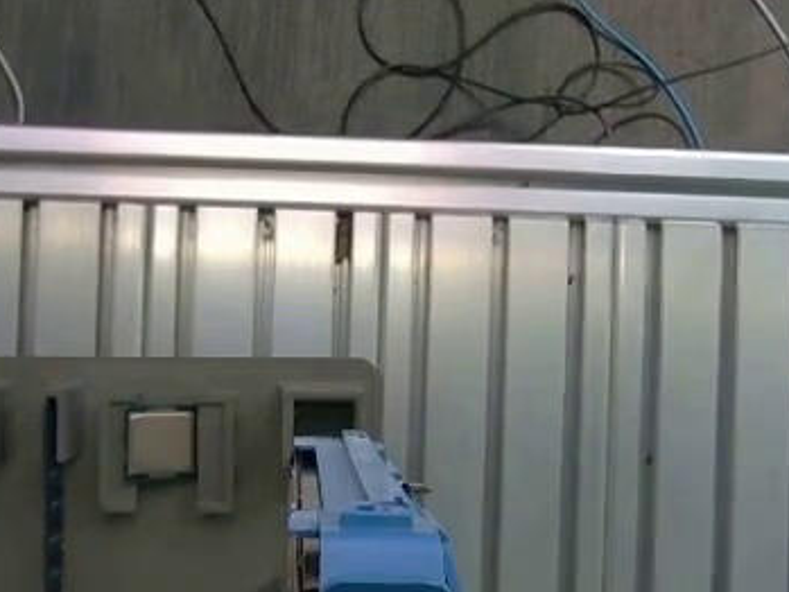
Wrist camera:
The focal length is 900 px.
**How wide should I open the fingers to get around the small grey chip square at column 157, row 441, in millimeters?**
about 32 mm

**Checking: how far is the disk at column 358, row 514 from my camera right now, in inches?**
about 5.2 in

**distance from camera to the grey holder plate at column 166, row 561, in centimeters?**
about 44.6 cm

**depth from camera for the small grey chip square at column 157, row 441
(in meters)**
about 0.437 m

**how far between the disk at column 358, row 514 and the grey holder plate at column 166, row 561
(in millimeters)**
about 334 mm

